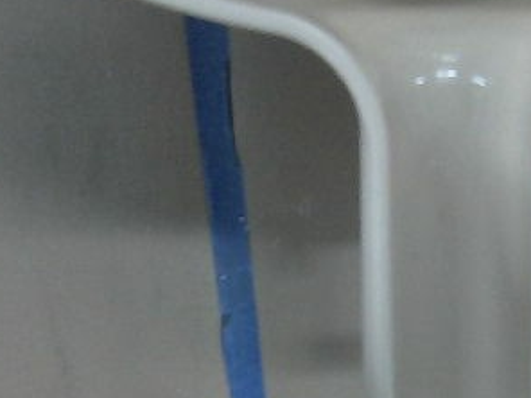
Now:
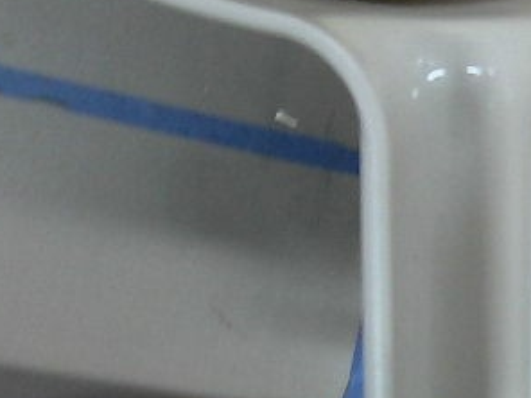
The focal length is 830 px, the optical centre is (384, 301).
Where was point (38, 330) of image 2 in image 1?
out of view
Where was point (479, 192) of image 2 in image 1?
moved
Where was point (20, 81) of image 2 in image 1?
out of view
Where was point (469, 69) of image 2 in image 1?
moved
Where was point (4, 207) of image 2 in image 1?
out of view
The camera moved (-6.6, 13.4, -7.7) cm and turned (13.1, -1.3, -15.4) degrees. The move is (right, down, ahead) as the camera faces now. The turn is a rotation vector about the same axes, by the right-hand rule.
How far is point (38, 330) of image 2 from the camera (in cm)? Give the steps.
Match in image 1: out of view, so can't triangulate
Estimated depth: about 30.4 cm
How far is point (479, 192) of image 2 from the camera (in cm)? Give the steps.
Match in image 1: it moved, so can't triangulate
Estimated depth: about 14.4 cm
